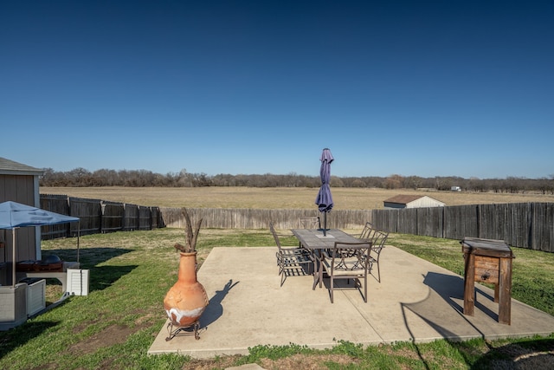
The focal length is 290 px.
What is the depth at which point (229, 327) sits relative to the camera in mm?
3764

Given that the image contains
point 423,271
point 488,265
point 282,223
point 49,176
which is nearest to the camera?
point 488,265

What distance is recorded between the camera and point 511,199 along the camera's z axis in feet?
129

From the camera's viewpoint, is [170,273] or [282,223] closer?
[170,273]

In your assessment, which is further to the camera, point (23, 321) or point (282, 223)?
point (282, 223)

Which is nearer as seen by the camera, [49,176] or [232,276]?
[232,276]

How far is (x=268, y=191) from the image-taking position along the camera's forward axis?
62.5m

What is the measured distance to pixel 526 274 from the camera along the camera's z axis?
6.79 m

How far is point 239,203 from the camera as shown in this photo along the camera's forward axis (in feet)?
113

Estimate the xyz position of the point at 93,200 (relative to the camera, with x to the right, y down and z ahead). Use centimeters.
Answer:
(-899, 77, 1402)

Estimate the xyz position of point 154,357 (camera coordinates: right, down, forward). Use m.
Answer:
(-1.34, 1.88, 3.12)

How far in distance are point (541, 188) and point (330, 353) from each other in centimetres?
7369

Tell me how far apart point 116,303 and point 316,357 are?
3561 mm

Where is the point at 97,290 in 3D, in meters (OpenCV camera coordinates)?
(-3.46, 2.04, 5.50)

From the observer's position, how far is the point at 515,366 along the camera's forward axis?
302 cm

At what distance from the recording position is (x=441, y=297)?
4930 millimetres

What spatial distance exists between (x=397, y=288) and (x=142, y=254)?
751 cm

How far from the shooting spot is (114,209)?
49.4 feet

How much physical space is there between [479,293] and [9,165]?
401 inches

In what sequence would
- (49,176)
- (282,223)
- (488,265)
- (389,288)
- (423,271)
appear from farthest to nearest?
(49,176)
(282,223)
(423,271)
(389,288)
(488,265)

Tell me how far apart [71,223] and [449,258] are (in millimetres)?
14929

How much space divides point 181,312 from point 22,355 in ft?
6.22

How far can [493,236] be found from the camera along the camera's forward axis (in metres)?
11.9
